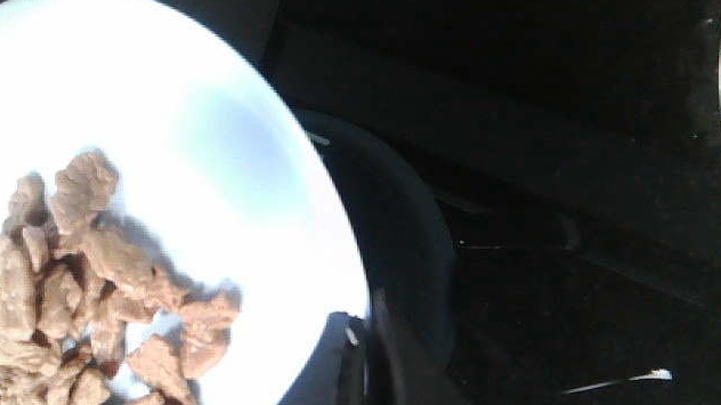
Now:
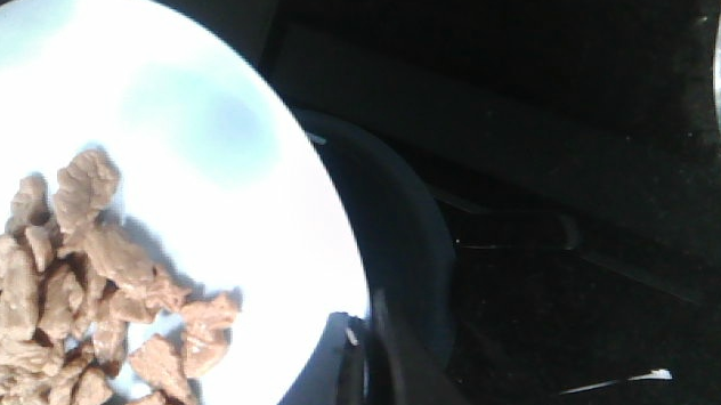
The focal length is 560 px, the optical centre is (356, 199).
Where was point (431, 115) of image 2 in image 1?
[435, 116]
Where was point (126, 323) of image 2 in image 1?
[124, 323]
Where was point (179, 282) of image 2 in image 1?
[178, 282]
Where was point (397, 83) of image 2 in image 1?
[401, 84]
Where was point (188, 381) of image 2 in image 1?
[187, 381]
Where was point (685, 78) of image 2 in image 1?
[689, 79]
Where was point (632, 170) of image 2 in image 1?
[636, 172]
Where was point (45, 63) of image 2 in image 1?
[48, 64]
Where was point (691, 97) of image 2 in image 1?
[696, 99]
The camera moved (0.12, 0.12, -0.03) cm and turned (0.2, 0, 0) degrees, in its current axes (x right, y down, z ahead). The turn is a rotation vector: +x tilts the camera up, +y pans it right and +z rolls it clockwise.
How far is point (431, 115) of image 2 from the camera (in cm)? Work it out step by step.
In image 1: (435, 116)
Lens distortion: small
Corrected for the turn = (435, 116) rotated by (-0.2, 0, 0) degrees = (435, 118)
Shift in x = 435 − 431 = 4 px, too small to triangulate
Estimated depth ≈ 19.3 cm
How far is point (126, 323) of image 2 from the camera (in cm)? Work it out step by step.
In image 1: (124, 323)
Lens distortion: small
Corrected for the turn = (124, 323) rotated by (-0.2, 0, 0) degrees = (124, 325)
Shift in x = 124 − 126 = -2 px, too small to triangulate
Estimated depth ≈ 16.8 cm
